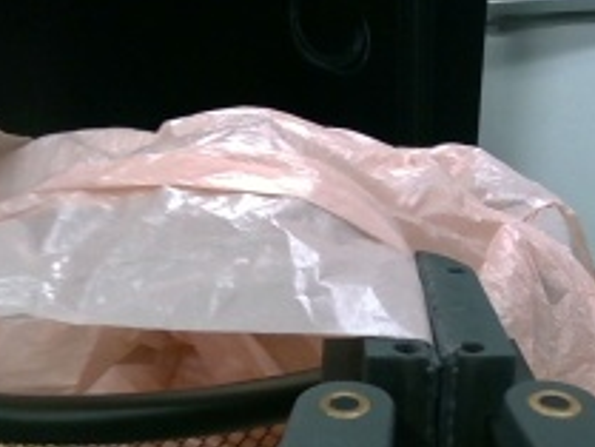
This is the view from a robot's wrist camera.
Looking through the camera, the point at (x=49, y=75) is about 135 centimeters away.
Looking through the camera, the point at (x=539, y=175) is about 177 centimeters away.
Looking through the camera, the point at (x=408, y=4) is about 161 centimeters away.
